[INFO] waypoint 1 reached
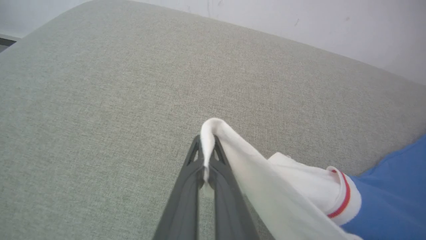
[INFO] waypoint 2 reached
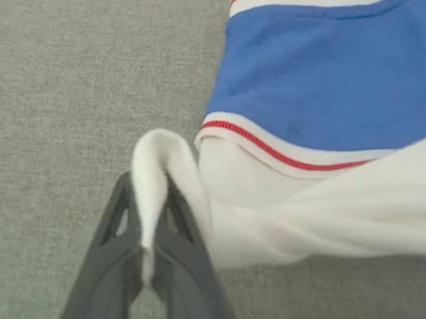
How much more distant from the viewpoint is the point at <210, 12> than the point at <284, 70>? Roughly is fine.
42 mm
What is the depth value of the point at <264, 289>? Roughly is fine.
137 mm
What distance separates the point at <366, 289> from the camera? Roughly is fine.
142 mm
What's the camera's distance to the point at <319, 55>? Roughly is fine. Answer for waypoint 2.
196 mm
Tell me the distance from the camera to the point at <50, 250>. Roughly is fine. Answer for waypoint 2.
135 mm
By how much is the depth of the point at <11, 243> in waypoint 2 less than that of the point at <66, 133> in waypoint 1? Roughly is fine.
27 mm
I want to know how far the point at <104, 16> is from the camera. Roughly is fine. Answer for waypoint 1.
306 mm
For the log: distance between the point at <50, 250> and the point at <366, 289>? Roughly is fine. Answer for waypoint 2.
107 mm
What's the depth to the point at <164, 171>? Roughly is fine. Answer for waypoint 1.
157 mm
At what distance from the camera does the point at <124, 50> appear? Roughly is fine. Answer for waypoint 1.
243 mm
